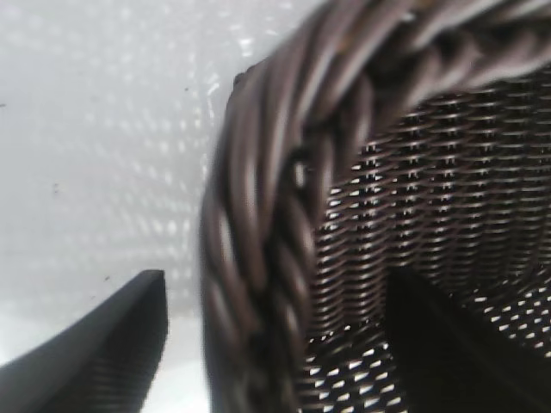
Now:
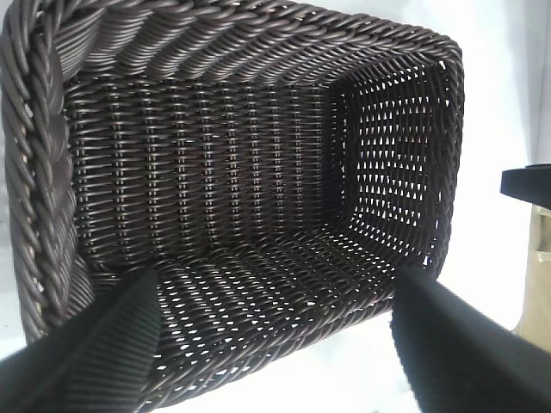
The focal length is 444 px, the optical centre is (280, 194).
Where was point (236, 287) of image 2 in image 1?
hidden
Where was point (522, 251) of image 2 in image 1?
out of view
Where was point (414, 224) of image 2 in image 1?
out of view
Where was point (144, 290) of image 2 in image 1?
on the gripper
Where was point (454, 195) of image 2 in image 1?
out of view
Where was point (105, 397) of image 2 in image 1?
on the gripper
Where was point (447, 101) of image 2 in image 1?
out of view
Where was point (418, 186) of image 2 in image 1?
out of view
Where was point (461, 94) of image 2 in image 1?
out of view
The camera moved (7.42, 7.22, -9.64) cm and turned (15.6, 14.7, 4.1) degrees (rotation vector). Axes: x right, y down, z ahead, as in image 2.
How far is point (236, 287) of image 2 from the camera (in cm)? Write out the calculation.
Same point in image 1: hidden, so can't triangulate
Depth ~ 29.3 cm
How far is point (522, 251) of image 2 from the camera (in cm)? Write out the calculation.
Same point in image 1: out of view, so can't triangulate
Depth ~ 68.4 cm
